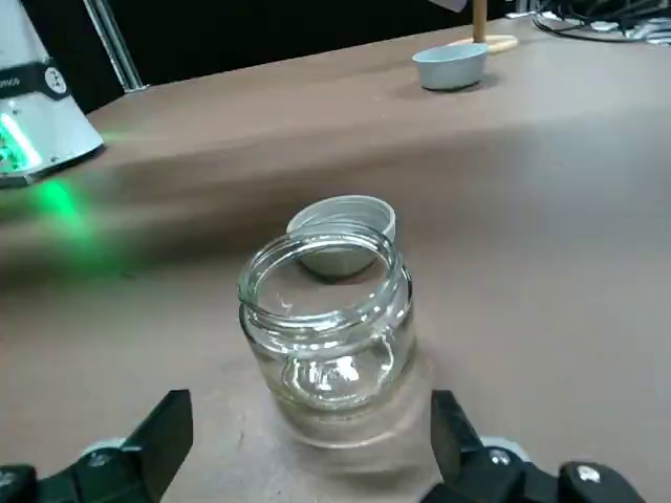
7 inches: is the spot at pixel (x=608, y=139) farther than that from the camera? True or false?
True.
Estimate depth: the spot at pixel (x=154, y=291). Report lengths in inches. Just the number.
12.5
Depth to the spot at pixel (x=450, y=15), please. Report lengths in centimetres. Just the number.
111.9
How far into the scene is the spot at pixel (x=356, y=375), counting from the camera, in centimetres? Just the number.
20.2
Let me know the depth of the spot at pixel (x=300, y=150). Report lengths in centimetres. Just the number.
52.5
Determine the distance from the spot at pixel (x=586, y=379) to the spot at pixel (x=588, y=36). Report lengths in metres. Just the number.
0.827
